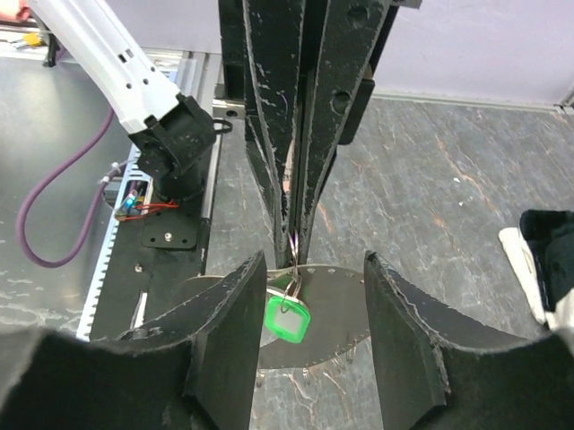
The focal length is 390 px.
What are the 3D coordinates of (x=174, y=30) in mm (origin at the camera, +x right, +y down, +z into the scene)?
(-198, -328, 706)

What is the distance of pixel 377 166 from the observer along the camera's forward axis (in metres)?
0.616

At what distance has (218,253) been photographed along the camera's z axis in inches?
20.37

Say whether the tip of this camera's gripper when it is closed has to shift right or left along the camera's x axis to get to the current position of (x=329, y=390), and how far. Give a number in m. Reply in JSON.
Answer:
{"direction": "right", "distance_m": 0.038}

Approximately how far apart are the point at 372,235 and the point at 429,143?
0.222 metres

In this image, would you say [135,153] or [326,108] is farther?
[135,153]

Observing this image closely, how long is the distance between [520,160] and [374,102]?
278 millimetres

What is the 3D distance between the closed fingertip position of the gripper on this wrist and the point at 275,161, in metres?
0.045

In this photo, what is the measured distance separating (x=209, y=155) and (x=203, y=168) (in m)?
0.032

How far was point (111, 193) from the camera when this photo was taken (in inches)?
21.83

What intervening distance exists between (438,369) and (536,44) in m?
0.847

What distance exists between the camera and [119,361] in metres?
0.044

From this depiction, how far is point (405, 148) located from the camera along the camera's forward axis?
2.106ft

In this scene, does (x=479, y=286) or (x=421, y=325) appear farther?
(x=479, y=286)

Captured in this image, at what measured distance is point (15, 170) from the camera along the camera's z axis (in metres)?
0.564

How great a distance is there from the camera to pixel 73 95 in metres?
0.649

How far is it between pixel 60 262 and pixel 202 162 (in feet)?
0.735

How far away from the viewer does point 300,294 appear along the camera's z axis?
184mm

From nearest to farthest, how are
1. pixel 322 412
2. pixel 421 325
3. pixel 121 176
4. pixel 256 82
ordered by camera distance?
pixel 421 325
pixel 256 82
pixel 322 412
pixel 121 176

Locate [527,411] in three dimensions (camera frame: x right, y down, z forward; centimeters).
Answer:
(2.4, 1.9, 3.6)

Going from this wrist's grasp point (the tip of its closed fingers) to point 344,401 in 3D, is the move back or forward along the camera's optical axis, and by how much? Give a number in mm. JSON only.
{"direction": "forward", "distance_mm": 279}

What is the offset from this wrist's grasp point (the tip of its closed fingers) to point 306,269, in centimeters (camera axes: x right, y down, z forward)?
(-0.2, 0.8, 2.9)

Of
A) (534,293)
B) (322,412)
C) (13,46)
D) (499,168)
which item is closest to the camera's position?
(322,412)

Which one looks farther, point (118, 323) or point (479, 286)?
point (479, 286)

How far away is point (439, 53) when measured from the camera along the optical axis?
71.3 cm

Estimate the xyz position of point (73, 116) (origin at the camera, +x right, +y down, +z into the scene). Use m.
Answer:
(-0.327, -0.153, 0.626)

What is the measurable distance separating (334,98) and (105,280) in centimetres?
42.5
